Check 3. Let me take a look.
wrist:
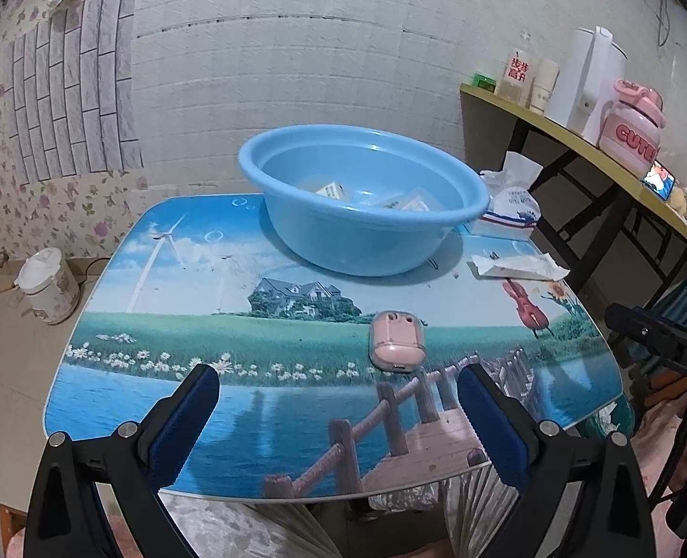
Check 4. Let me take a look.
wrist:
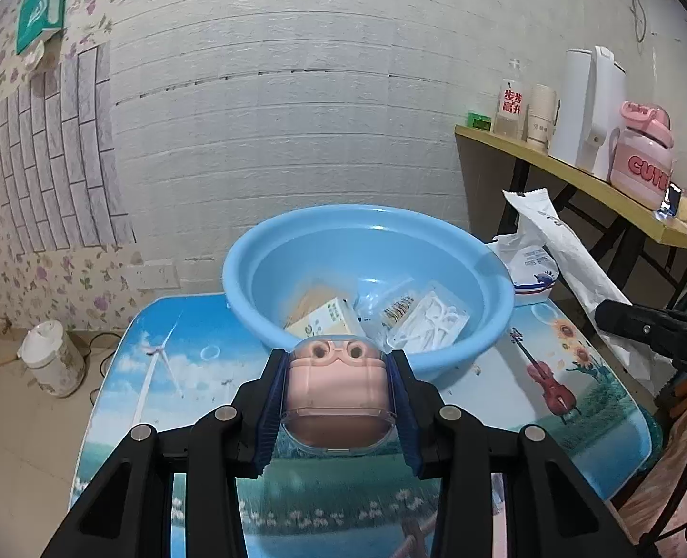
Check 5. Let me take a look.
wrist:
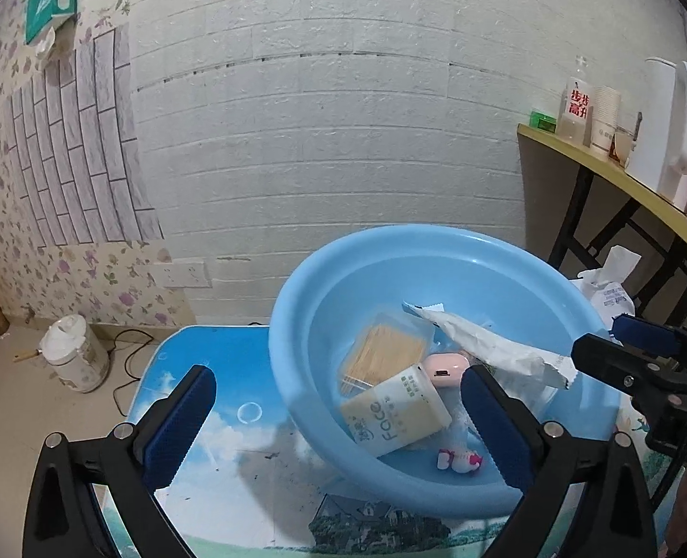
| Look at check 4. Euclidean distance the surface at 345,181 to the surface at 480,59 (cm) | 50.5 |
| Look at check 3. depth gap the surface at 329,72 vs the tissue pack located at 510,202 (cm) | 21.1 |
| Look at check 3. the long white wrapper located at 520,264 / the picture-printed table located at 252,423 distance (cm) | 33.8 |
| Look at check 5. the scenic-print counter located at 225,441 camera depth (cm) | 19.3 |
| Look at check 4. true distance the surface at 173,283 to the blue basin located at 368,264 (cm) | 68.9 |
